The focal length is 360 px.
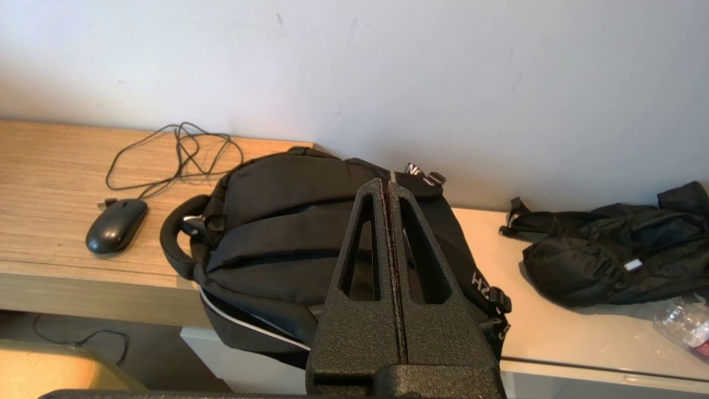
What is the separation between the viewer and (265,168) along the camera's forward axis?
0.585 metres

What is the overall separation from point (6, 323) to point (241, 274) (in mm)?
1621

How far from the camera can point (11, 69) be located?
764 mm

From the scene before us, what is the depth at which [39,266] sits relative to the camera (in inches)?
25.75

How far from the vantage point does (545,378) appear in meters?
0.646

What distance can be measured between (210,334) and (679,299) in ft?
3.010

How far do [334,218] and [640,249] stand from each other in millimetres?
626

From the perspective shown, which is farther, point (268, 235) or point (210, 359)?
point (210, 359)

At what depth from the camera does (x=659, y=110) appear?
2.113 feet

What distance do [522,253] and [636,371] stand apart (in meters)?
0.273

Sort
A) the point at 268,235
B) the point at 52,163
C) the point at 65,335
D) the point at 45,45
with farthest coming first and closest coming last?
the point at 65,335 → the point at 52,163 → the point at 45,45 → the point at 268,235

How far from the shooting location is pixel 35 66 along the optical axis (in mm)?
750

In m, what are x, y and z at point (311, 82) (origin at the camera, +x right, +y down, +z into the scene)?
(-0.086, -0.237, 0.696)

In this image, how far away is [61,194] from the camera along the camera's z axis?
726 millimetres

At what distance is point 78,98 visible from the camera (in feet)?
2.615

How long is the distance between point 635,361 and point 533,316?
0.182 m

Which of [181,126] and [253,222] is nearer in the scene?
[253,222]

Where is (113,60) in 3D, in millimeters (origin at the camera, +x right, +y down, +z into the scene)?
(-484, -290, 713)

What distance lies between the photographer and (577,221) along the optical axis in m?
0.783

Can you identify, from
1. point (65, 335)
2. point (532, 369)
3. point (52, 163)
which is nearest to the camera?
point (532, 369)

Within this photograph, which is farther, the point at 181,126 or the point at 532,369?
the point at 181,126

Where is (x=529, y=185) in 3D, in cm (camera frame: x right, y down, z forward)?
(39.6, -4.4, 81.3)

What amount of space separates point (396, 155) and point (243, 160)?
1.089ft
